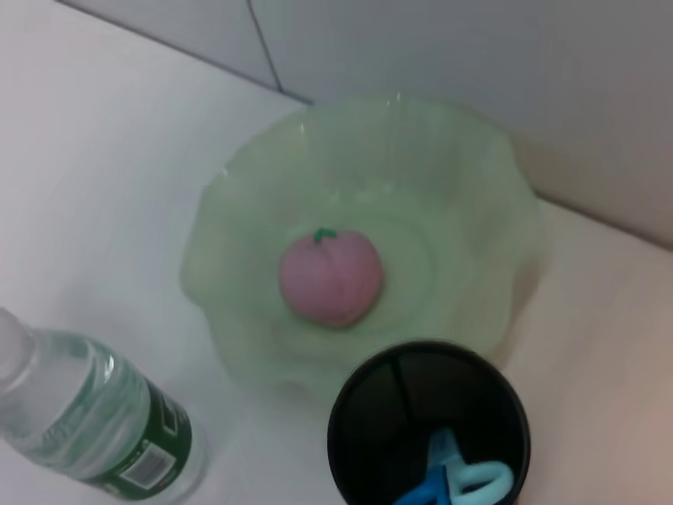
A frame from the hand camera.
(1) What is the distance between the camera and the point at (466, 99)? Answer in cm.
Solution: Maybe 40.5 cm.
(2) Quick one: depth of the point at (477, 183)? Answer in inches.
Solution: It's 16.1 in away.
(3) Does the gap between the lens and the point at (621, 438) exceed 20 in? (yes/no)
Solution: No
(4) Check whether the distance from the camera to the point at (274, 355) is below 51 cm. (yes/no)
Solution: Yes
